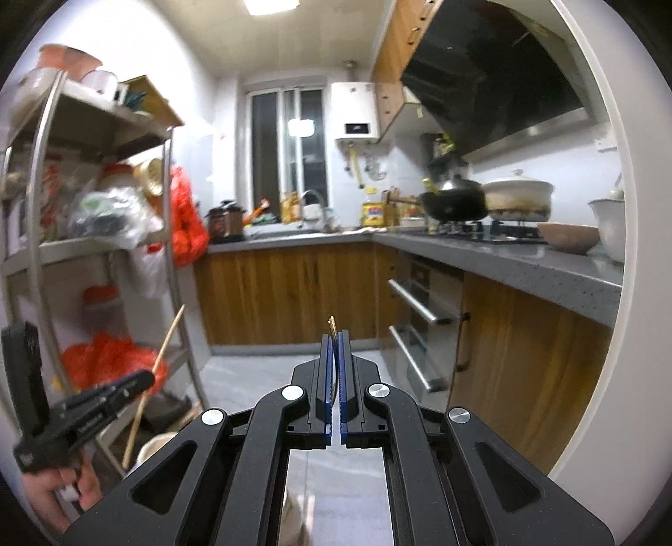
> Is the distance from the camera to pixel 244,178 greater than the distance to pixel 418,100?
Yes
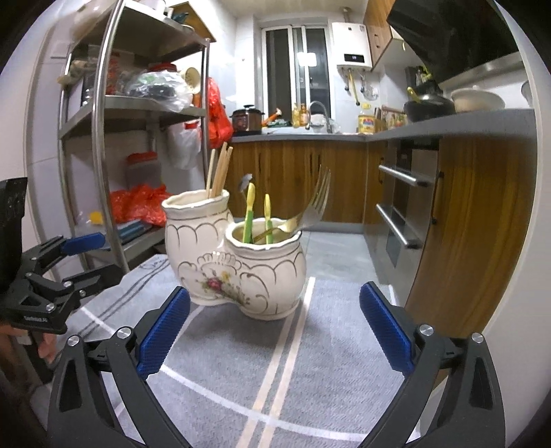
> Is the distance from the camera to pixel 186,187 greater than the distance to pixel 165,166?
Yes
